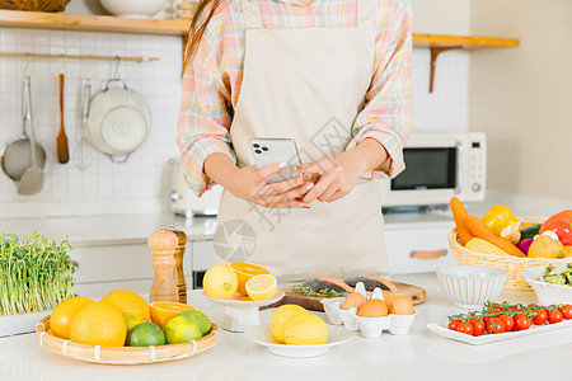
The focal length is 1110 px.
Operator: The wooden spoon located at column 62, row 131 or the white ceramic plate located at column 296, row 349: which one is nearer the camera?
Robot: The white ceramic plate.
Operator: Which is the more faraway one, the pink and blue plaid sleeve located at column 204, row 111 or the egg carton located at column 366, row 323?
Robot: The pink and blue plaid sleeve.
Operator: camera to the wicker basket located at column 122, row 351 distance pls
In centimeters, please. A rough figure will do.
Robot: Approx. 160 cm.
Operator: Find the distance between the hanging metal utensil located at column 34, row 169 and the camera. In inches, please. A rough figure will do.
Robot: Approx. 133 in.
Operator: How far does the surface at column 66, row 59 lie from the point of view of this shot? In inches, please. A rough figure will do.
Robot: Approx. 135 in.
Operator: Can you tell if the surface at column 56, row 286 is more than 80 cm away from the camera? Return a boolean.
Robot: True
